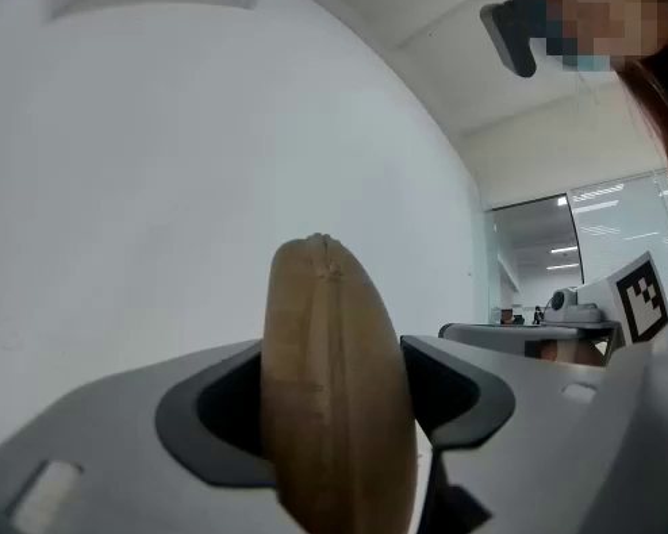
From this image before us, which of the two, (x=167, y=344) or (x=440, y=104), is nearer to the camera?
(x=167, y=344)

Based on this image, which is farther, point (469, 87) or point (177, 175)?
point (469, 87)

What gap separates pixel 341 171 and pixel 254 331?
1.690ft

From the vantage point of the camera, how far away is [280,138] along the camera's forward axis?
47.1 cm

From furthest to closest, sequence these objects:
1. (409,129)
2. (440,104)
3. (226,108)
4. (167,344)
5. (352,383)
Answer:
(440,104), (409,129), (226,108), (167,344), (352,383)

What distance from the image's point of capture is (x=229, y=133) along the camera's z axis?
38.9 cm

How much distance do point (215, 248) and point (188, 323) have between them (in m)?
0.159

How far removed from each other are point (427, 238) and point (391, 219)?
29.1 centimetres

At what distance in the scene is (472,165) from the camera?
1.609 m

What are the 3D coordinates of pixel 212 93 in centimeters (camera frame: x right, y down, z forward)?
(-30.6, -41.5, 35.4)

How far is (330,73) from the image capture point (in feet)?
1.901

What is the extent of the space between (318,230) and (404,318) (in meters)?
0.497

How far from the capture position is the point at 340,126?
1.966 feet

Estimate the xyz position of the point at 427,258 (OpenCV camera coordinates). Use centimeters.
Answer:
(44.2, -3.2, 90.8)

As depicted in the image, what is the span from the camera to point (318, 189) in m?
0.543

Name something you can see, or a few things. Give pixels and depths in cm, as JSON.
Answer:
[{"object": "case", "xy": [333, 419], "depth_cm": 7.4}]

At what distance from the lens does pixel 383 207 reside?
716mm

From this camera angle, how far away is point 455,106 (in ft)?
3.802
